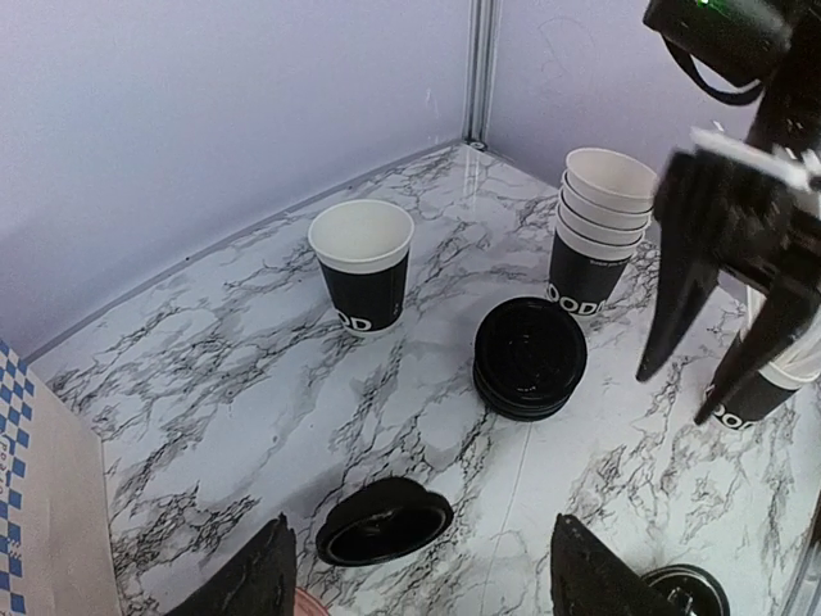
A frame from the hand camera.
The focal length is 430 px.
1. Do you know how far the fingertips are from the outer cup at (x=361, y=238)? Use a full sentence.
From the end effector fingertips to the outer cup at (x=361, y=238) it is 30.7 cm.
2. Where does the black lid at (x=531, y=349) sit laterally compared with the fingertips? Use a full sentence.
The arm's lateral step to align the jaws with the black lid at (x=531, y=349) is 8.9 cm to the right.
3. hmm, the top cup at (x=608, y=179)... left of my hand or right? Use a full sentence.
Compared with the jaws, the top cup at (x=608, y=179) is off to the right.
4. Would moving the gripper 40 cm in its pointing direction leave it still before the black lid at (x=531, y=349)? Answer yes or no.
no
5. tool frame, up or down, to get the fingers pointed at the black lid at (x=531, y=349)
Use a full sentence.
To aim directly at the black lid at (x=531, y=349), the end effector must shift, in its own frame, down.
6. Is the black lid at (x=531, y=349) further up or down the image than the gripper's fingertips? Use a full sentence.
The black lid at (x=531, y=349) is further up in the image.
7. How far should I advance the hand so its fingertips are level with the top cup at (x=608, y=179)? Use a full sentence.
Ignoring sideways offset, the top cup at (x=608, y=179) is ahead of the fingertips along the gripper's pointing direction by 29.1 cm.
